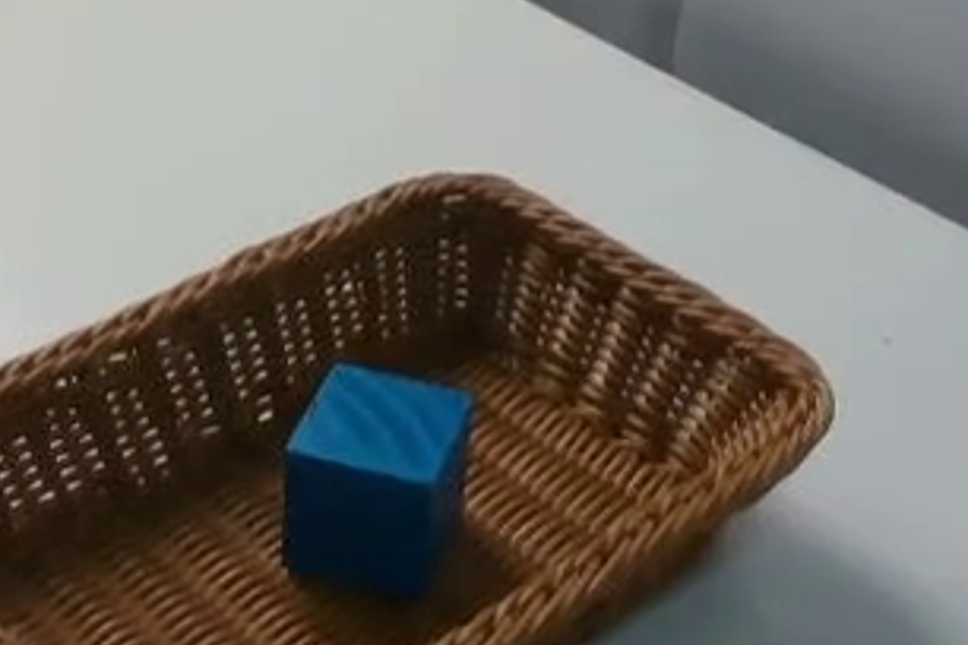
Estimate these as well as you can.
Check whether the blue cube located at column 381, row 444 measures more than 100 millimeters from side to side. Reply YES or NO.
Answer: NO.
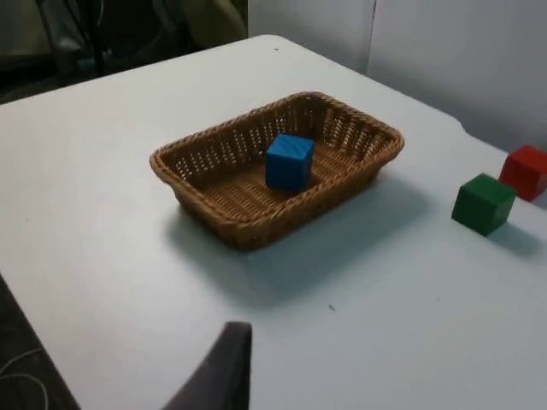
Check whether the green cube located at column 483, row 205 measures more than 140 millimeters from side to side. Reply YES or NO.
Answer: NO.
